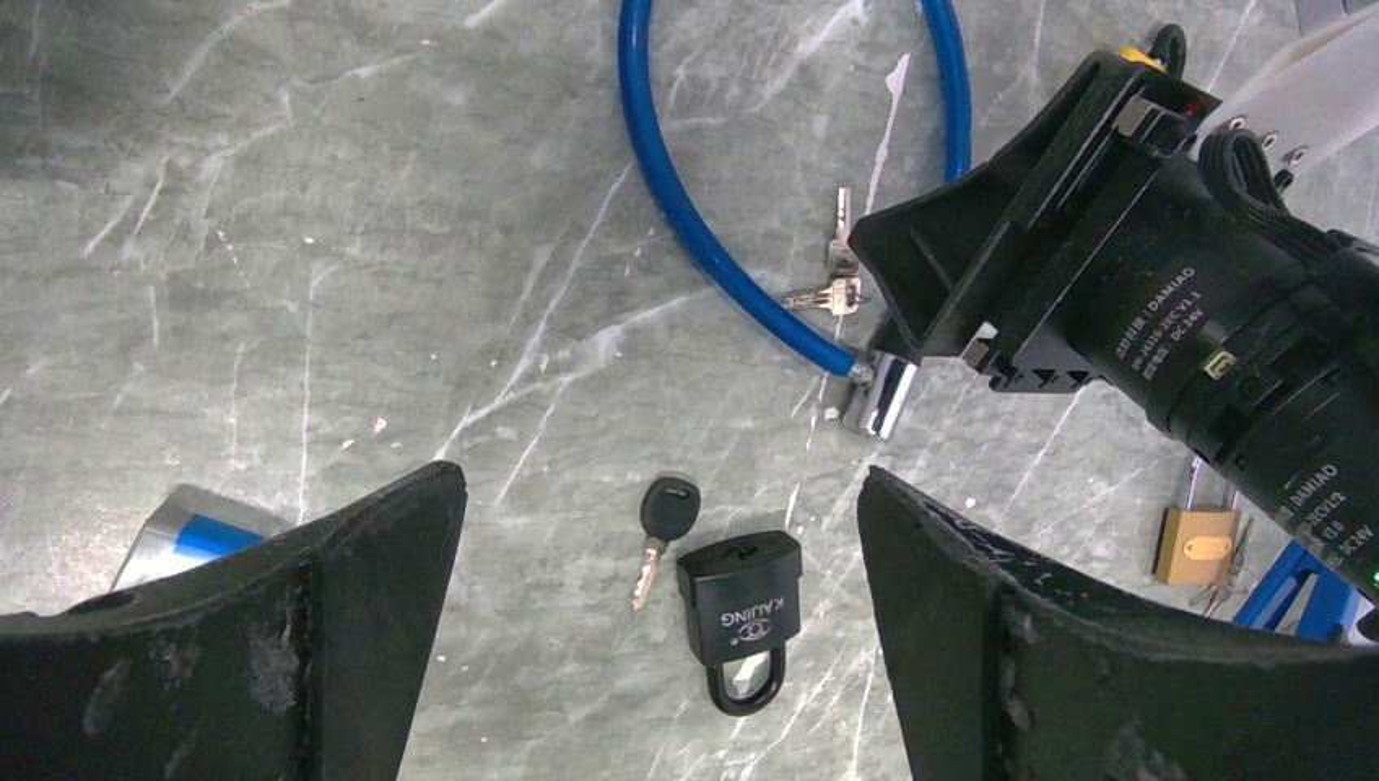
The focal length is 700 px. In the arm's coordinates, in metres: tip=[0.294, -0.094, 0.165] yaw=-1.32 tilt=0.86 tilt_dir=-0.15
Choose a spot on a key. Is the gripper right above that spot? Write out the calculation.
Key: pixel (672, 495)
Spot straight below the gripper: (518, 397)
Gap right in the image ≈ 0.067 m
Gap up in the image ≈ -0.046 m
Image right, in the arm's axes = (cos(yaw), sin(yaw)) = (cos(-1.32), sin(-1.32)) = (0.248, -0.969)
Image up, in the arm's axes = (-sin(yaw), cos(yaw)) = (0.969, 0.248)
Move = gap right × image right + gap up × image up = 0.067 × (0.248, -0.969) + (-0.046) × (0.969, 0.248) = (-0.028, -0.076) m
Target = tip + move = (0.294, -0.094) + (-0.028, -0.076) = (0.266, -0.170) m
Distance to move = √((-0.028)² + (-0.076)²) = 0.081 m
Lined up (within 0.02 m)? 0.081 ≥ 0.02, so no
